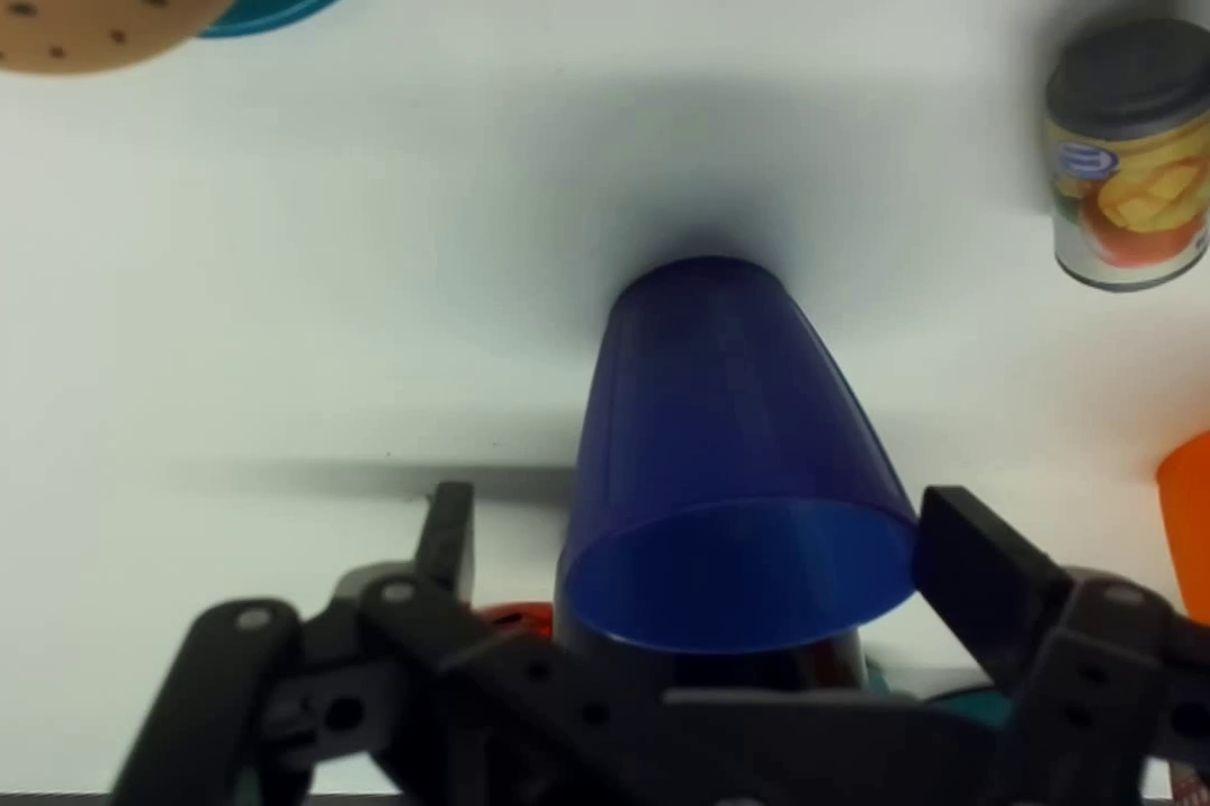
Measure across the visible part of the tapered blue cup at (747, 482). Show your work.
Real size ≈ 6.9 cm
Edges: (578, 452), (914, 512)
Size in pixels = sqrt((914 - 578)^2 + (512 - 452)^2) = 341 px
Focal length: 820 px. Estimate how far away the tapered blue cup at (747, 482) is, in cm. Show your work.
Distance = focal length * real size / size in pixels = 820 * 6.9 / 341 = 16.6 cm
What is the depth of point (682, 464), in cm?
15.9
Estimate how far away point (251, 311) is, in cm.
22.9
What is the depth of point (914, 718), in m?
0.094
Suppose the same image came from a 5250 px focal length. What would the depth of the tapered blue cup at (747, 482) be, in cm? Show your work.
Distance = focal length * real size / size in pixels = 5250 * 6.9 / 341 = 106.2 cm
